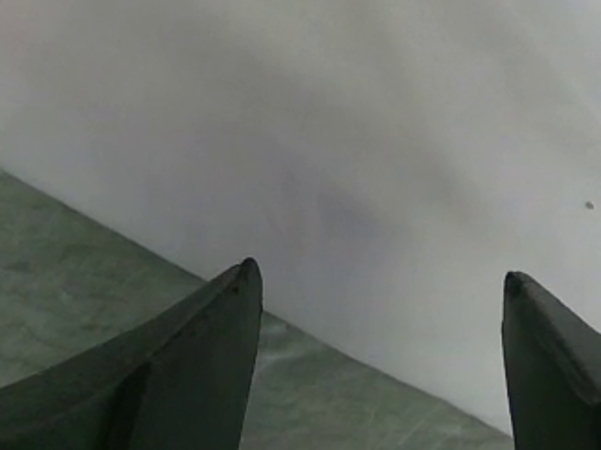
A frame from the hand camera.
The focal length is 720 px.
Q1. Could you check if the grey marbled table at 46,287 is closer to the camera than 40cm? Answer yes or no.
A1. Yes

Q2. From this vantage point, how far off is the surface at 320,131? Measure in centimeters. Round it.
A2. 21cm

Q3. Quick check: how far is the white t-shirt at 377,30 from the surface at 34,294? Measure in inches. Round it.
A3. 5in

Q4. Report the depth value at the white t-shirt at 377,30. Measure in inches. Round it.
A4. 8in

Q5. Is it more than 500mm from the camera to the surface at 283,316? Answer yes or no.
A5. No

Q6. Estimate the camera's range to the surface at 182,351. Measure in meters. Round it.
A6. 0.10m

